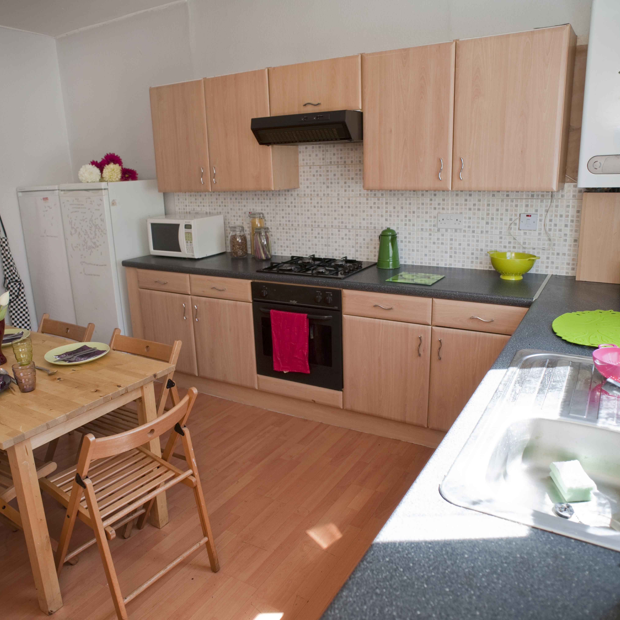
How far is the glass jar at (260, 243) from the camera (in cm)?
352.0
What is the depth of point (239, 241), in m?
3.644
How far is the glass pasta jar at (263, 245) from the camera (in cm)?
352.0
